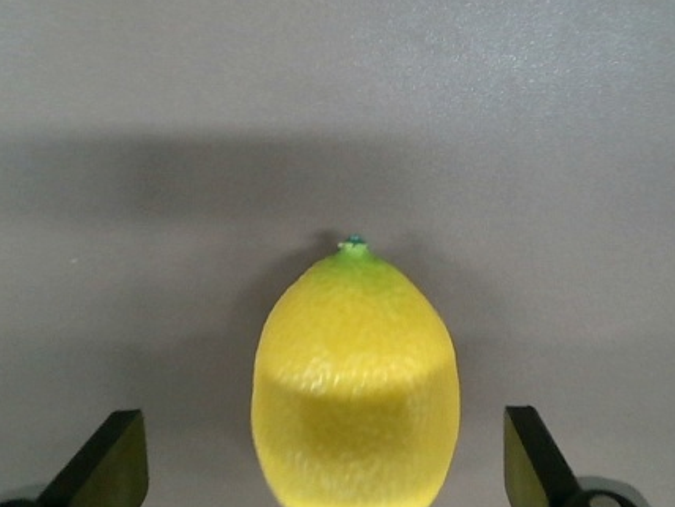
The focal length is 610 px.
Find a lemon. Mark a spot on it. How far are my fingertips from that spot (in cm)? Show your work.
Where the fingertips would meet: pixel (326, 417), depth ≈ 16.4 cm
Lemon: pixel (357, 390), depth ≈ 15.2 cm
Forward = object depth - fingertip depth = 15.2 - 16.4 = -1.2 cm
Right of the fingertips ≈ 0.8 cm
Down from the fingertips ≈ -1.1 cm
Straight-line distance = sqrt(forward^2 + right^2 + down^2) = sqrt((-1.2)^2 + 0.8^2 + (-1.1)^2) = 1.8 cm
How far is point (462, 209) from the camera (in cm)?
18.0
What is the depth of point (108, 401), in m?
0.190
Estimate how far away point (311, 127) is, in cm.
17.6
